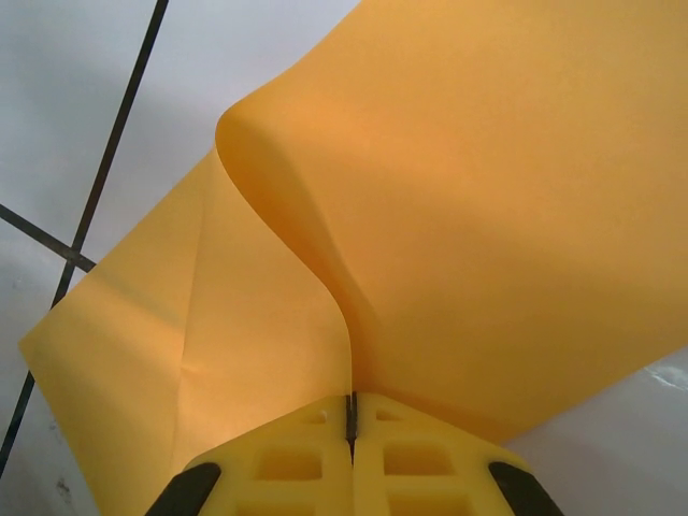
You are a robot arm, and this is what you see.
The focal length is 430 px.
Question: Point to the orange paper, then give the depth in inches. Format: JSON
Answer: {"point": [484, 215], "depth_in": 3.4}

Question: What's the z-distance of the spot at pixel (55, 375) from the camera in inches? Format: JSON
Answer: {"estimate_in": 4.9}

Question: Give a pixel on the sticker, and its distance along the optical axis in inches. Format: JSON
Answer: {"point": null, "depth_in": null}

